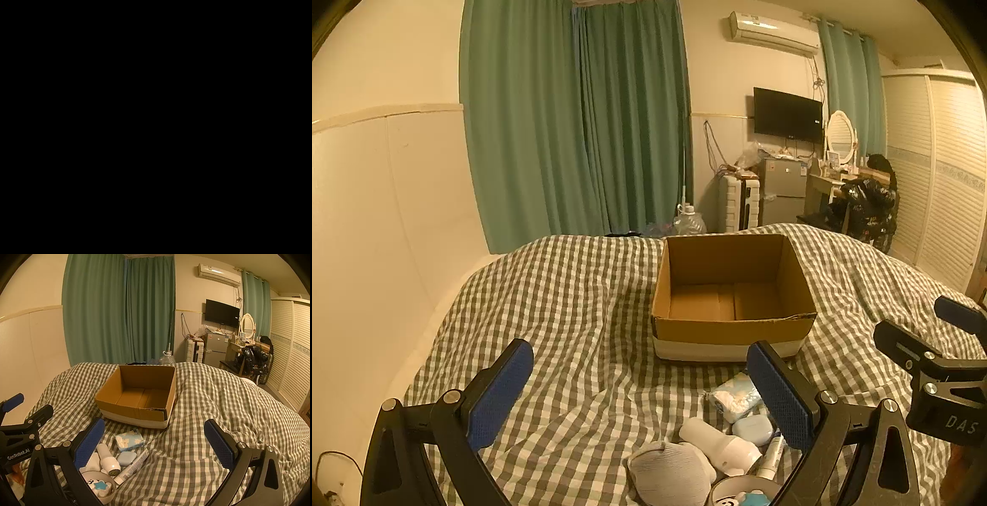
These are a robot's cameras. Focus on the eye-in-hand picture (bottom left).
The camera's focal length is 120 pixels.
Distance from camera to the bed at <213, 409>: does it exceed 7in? yes
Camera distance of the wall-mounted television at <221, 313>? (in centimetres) 167.2cm or so.
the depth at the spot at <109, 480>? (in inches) It's roughly 7.0in from the lens.
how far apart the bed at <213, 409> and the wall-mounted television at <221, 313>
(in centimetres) Around 220.1cm, point to point.
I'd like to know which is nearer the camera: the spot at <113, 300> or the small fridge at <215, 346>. Closer: the spot at <113, 300>
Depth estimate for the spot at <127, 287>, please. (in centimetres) Roughly 168.7cm.
